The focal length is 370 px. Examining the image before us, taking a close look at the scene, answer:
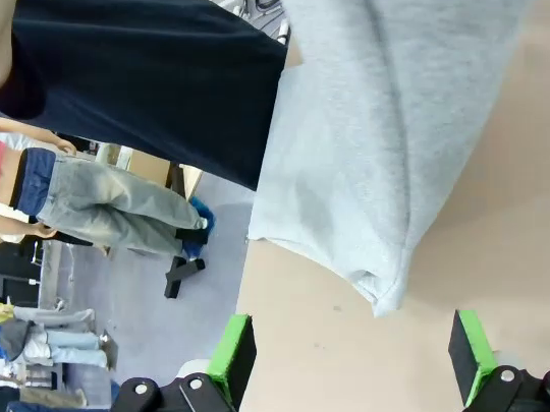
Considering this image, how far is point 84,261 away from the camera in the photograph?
12.004ft

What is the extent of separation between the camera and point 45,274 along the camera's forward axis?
14.332ft

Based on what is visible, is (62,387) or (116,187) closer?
(116,187)

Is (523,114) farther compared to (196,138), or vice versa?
(196,138)

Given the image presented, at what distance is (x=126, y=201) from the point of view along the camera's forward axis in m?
1.792

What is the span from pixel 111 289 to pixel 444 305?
315.6 cm

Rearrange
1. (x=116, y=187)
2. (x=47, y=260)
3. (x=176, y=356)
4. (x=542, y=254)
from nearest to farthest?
(x=542, y=254), (x=116, y=187), (x=176, y=356), (x=47, y=260)

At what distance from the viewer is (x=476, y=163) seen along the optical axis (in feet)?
1.135

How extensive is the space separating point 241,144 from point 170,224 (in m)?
1.573

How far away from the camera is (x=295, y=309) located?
1.579 ft

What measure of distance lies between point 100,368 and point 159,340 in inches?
50.62

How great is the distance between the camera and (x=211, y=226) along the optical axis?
6.895 feet

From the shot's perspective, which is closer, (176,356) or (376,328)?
(376,328)

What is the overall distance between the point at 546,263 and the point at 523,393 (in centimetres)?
27.9

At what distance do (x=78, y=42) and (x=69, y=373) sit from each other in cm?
452.6

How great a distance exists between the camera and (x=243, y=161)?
60.4 cm

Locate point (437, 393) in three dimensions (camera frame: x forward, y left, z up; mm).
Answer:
(328, -170, -199)

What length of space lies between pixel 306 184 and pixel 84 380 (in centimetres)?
399.3

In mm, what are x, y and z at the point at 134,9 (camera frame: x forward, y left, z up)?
(466, 211, 290)

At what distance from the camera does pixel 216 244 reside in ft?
6.691

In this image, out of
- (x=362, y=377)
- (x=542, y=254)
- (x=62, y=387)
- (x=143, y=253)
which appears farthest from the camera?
(x=62, y=387)

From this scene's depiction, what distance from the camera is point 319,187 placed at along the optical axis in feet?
1.610

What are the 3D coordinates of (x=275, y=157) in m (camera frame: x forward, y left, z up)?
(0.559, -0.001, 0.074)
